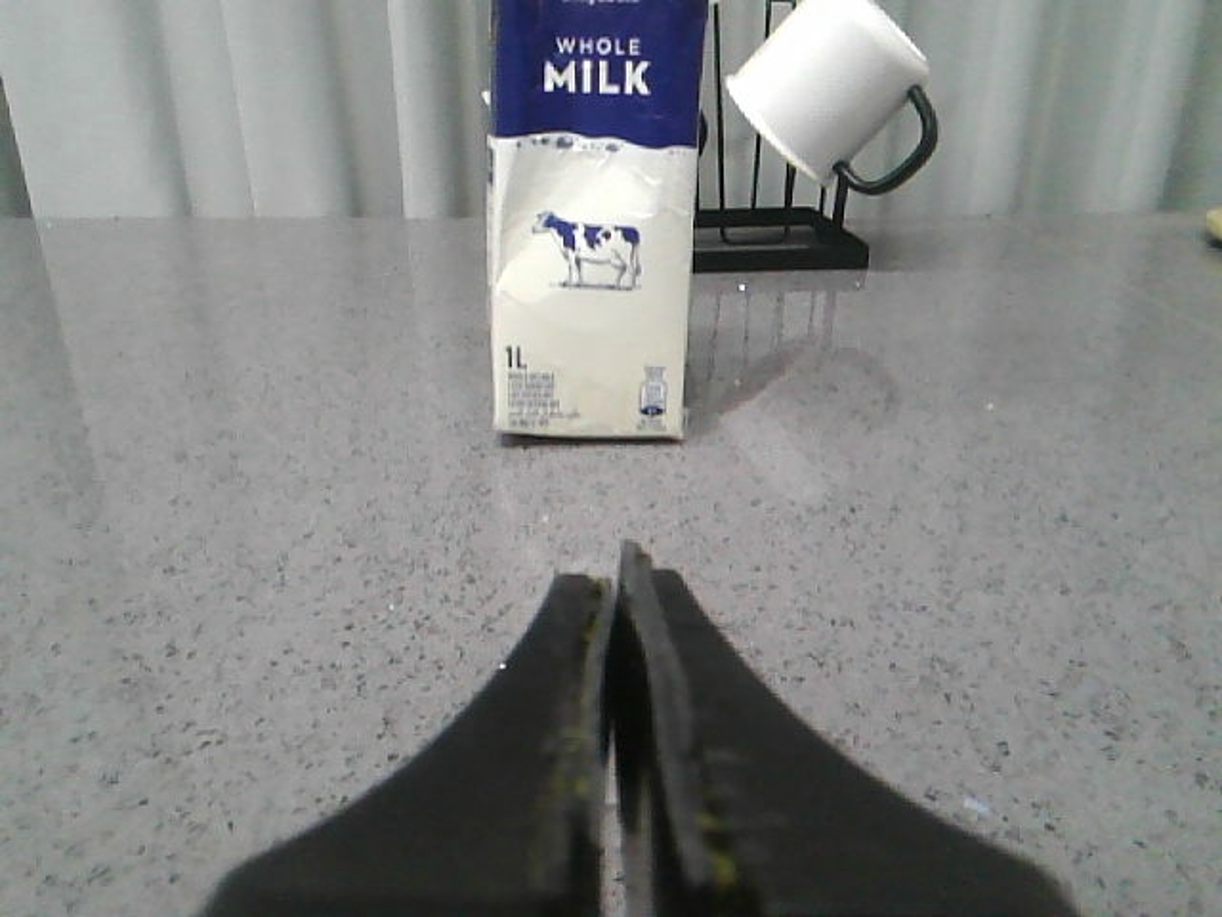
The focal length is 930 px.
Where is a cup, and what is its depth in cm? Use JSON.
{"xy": [837, 67], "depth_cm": 52.5}
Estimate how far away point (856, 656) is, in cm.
24.8
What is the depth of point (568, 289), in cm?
33.9
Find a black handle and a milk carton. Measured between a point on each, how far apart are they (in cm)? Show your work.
Black handle: at (919, 157), depth ≈ 54.7 cm
Milk carton: at (596, 77), depth ≈ 31.5 cm
Gap across the image ≈ 18.7 cm
Depth gap = 54.7 - 31.5 = 23.2 cm
Straight-line distance = √(gap across the image² + depth gap²) = √(18.7² + 23.2²) = 29.8 cm
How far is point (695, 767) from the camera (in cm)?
7.2
